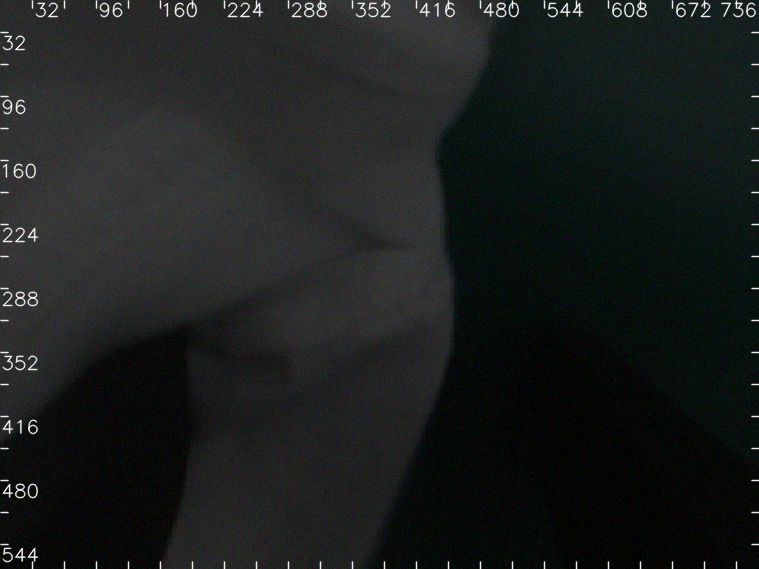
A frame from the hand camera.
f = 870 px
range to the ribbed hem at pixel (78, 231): 0.106 meters
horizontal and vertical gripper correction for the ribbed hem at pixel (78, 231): Left: 0.035 meters; up: 0.028 meters
